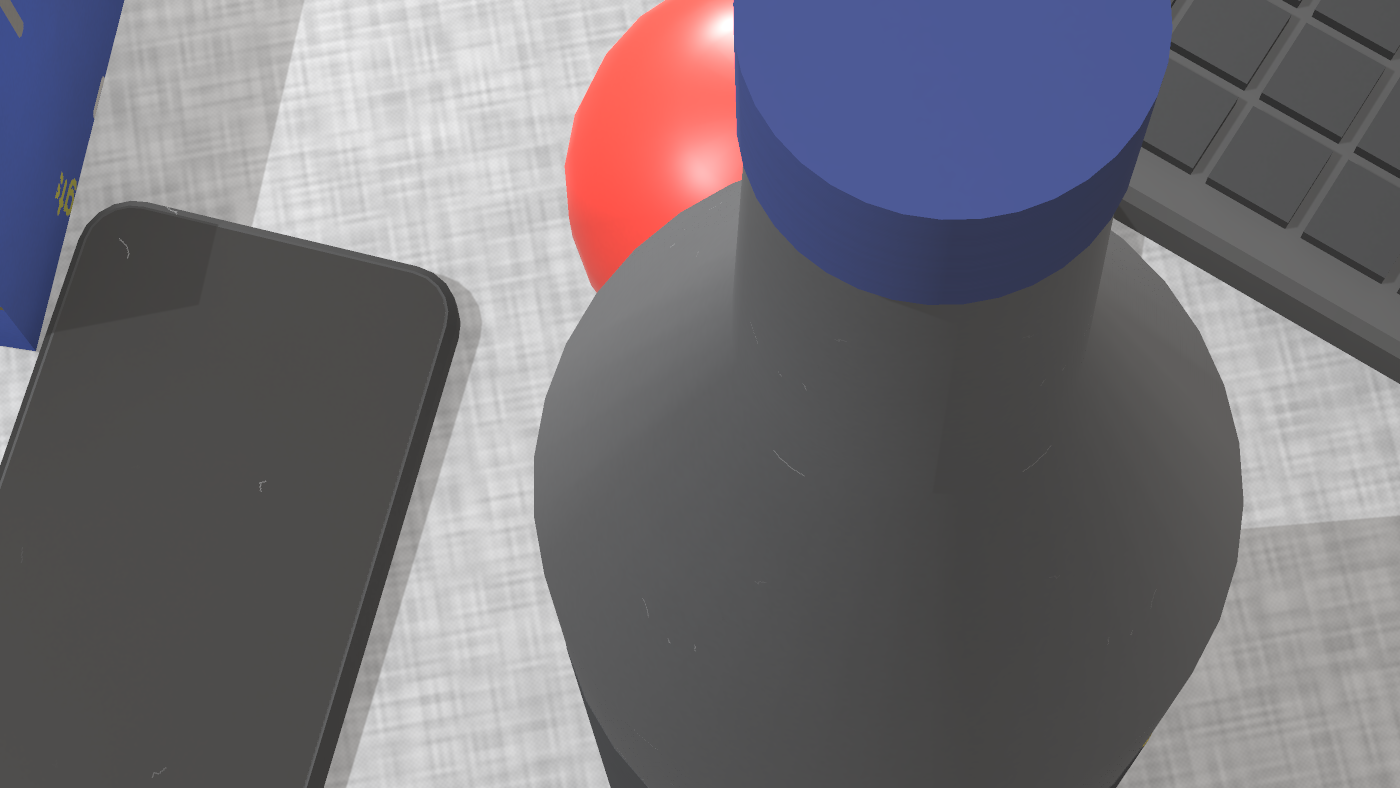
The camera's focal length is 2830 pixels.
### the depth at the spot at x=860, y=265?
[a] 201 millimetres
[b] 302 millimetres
[a] 201 millimetres

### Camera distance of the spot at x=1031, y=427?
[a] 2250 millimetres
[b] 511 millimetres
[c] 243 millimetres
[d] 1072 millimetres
[c] 243 millimetres

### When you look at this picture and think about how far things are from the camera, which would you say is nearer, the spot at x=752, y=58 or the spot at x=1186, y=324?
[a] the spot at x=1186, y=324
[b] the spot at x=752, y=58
[b] the spot at x=752, y=58

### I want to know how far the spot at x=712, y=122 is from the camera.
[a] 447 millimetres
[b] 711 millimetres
[a] 447 millimetres

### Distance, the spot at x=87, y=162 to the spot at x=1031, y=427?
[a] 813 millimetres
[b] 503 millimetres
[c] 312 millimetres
[c] 312 millimetres

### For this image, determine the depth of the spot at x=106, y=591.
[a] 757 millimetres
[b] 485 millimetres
[b] 485 millimetres

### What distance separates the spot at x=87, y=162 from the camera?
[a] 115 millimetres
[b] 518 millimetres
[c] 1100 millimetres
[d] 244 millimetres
[b] 518 millimetres

